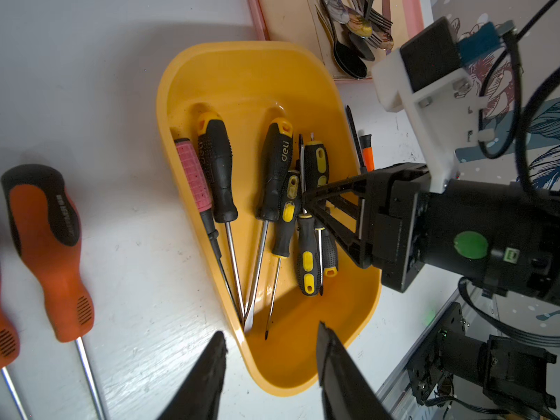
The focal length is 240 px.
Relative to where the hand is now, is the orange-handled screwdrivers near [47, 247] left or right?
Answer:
left
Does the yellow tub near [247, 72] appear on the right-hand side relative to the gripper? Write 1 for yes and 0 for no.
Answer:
0
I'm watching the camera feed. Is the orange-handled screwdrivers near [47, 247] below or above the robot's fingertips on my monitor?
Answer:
above
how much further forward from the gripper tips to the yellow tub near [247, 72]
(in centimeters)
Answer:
16.0 centimeters
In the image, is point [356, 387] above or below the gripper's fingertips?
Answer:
below
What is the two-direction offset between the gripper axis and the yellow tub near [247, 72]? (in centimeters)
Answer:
left 2.1 centimeters / up 9.2 centimeters
